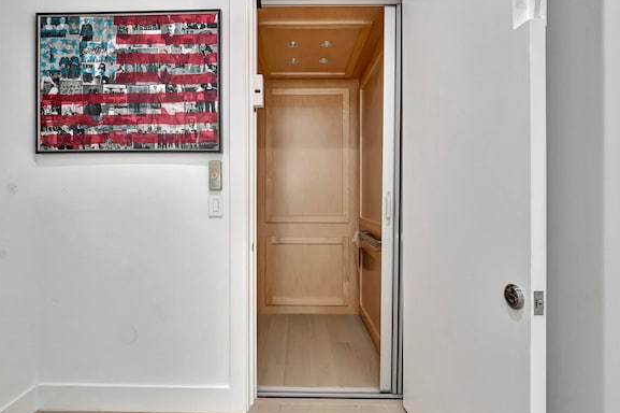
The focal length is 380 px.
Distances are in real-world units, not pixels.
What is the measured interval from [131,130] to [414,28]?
1486 millimetres

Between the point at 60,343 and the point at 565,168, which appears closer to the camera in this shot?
the point at 565,168

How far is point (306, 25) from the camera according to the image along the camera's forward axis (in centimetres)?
256

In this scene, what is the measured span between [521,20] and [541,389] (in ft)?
2.87

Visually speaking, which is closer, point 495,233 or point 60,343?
point 495,233

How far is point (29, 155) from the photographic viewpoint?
1.91 metres

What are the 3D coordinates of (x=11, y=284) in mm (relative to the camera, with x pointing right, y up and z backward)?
(-1434, -374, -1797)

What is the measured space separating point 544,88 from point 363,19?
6.20 ft

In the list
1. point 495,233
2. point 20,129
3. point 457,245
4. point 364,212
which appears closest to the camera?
point 495,233

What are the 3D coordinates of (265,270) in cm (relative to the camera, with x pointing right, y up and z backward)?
(-43, -62, -371)

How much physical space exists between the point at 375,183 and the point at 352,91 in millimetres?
1251

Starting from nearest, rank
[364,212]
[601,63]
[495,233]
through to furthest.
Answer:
[601,63] < [495,233] < [364,212]

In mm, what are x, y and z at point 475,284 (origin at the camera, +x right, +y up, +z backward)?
(517, -243, -1202)

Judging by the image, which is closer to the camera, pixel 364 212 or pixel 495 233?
pixel 495 233

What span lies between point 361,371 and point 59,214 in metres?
1.96

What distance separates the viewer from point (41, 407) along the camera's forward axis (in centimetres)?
194

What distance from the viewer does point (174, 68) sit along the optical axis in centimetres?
190

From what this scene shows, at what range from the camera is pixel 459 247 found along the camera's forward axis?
1311mm

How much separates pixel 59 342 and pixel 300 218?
7.29ft

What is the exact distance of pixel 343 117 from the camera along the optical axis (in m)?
3.70

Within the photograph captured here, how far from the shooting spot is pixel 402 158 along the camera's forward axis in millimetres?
2038

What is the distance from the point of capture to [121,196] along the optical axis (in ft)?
6.39

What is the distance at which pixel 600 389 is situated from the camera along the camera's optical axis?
2.73 feet
